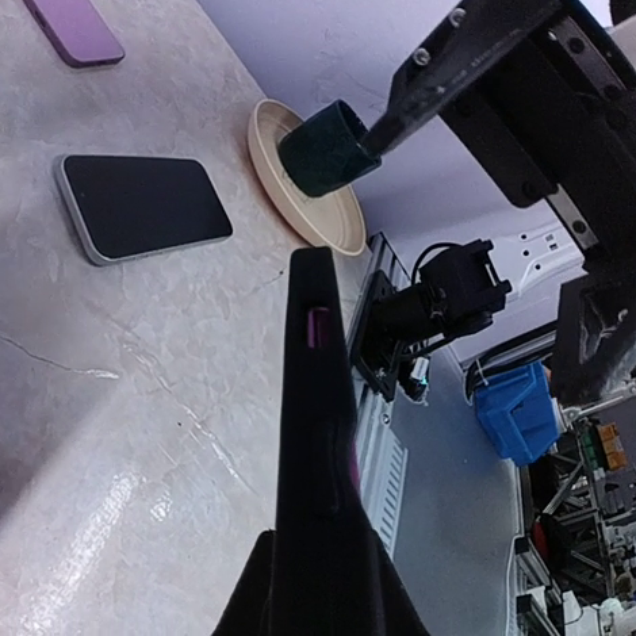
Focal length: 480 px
Q: Distance between end-effector fingertips and the purple phone @ (66, 14)? No need to be exact.
A: Estimated at 39 centimetres.
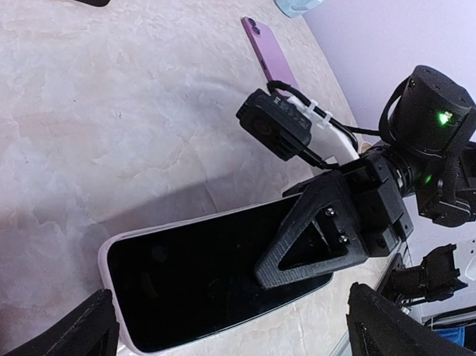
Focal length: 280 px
Q: Distance between end-effector fingertips and the pink phone case @ (270, 55)? No need to be exact.
A: Estimated at 37 centimetres.
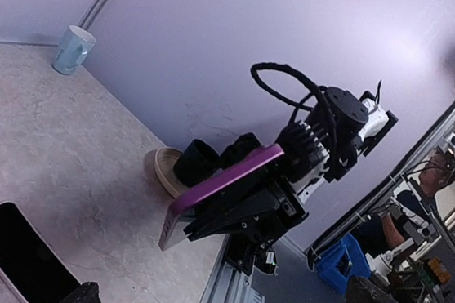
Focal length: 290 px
Q: Distance between end-effector fingertips and the phone @ (12, 246)? No need to be exact.
A: Estimated at 29 centimetres.
